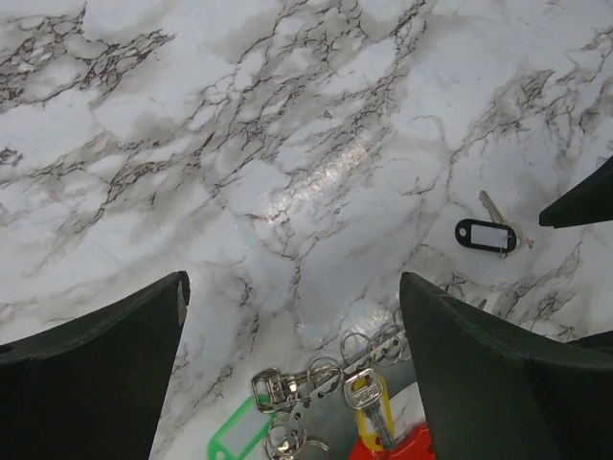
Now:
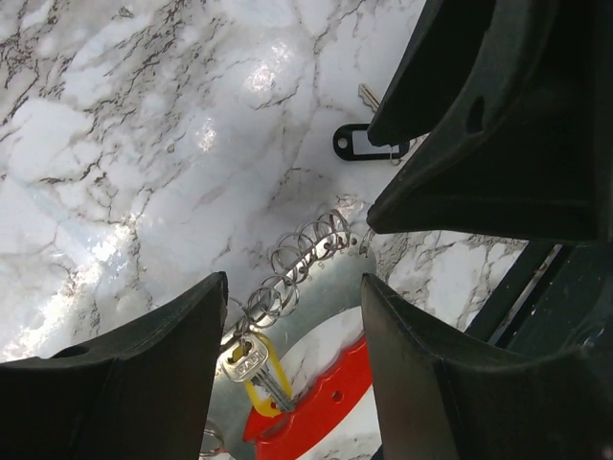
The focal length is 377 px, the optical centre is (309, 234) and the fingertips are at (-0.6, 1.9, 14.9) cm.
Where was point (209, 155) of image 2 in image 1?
[363, 221]
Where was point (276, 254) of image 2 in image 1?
[399, 309]
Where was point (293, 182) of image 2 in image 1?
[421, 255]
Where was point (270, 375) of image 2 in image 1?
[380, 411]
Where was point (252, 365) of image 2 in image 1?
[368, 397]
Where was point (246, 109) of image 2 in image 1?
[395, 193]
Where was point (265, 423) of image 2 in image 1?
[367, 455]
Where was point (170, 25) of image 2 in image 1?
[354, 127]
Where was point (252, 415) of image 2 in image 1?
[358, 445]
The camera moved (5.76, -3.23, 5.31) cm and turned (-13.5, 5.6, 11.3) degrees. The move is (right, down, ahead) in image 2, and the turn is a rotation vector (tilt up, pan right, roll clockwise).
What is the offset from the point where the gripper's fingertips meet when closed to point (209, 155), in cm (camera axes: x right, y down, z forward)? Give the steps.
Same point in image 1: (363, 221)
Lens distortion: small
With the camera's turn undone = (363, 221) rotated by (13.5, -5.6, -11.3) degrees = (315, 124)
Parallax in x = 315 - 209 = 106 px
Pixels from centre = 315 - 309 = 6 px
Depth = (focal length × move right - pixels from centre × move ahead) / parallax = (377 × 5.76 - 6 × 5.31) / 106 = (2171.52 - 31.86) / 106 = 2139.66 / 106 = 20.2 cm
Right of the camera = (x - centre x) × depth / focal length = (209 - 309) × 20.2 / 377 = -5.4 cm
Down from the camera = (y - centre y) × depth / focal length = (155 - 234) × 20.2 / 377 = -4.2 cm
From the fingertips = (right, down, depth) - fingertips = (-5.4, -4.2, 20.2) - (-0.6, 1.9, 14.9) = (-4.8, -6.1, 5.3) cm
Between the fingers? no
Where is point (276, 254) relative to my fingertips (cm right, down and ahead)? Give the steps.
Same point in image 1: (399, 309)
Lens distortion: small
With the camera's turn undone = (399, 309) rotated by (13.5, -5.6, -11.3) degrees = (364, 204)
Parallax in x = 364 - 276 = 88 px
Pixels from centre = 364 - 309 = 55 px
Depth = (focal length × move right - pixels from centre × move ahead) / parallax = (377 × 5.76 - 55 × 5.31) / 88 = (2171.52 - 292.05) / 88 = 1879.47 / 88 = 21.4 cm
Right of the camera = (x - centre x) × depth / focal length = (276 - 309) × 21.4 / 377 = -1.9 cm
Down from the camera = (y - centre y) × depth / focal length = (254 - 234) × 21.4 / 377 = 1.1 cm
From the fingertips = (right, down, depth) - fingertips = (-1.9, 1.1, 21.4) - (-0.6, 1.9, 14.9) = (-1.3, -0.8, 6.5) cm
Between the fingers? no
